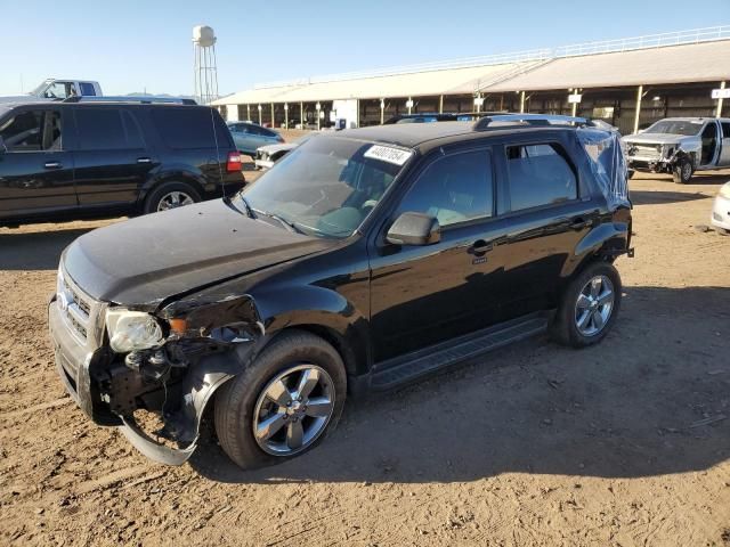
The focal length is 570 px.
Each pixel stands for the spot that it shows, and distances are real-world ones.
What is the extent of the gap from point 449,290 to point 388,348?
0.60m

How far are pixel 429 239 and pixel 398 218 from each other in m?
0.24

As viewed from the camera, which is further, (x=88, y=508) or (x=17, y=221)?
(x=17, y=221)

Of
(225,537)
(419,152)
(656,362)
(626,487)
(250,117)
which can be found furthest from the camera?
(250,117)

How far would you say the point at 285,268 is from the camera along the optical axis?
3.12 meters

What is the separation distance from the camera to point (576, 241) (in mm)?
4648

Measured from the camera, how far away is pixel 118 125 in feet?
26.2

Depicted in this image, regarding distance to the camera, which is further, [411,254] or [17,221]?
[17,221]

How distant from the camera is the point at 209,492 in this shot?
118 inches

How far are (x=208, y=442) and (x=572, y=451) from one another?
222 cm

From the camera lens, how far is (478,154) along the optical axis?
13.3ft

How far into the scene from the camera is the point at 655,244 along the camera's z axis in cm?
877

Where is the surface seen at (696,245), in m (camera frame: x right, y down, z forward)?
(5.14, -0.43, 8.79)

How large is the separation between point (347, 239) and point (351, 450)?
1268mm

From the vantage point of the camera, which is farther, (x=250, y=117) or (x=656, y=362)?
(x=250, y=117)

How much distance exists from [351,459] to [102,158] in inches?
248

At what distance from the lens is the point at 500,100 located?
4100cm

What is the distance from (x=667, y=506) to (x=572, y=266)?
6.91 feet

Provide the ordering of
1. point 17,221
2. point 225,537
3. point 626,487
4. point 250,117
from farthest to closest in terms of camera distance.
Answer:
point 250,117
point 17,221
point 626,487
point 225,537

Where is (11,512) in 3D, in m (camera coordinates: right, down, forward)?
(-1.74, 1.18, 2.80)

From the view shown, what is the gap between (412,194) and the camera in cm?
367

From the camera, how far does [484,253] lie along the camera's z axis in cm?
397

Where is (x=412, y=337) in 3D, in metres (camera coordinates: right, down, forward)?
(0.31, 0.43, 3.75)
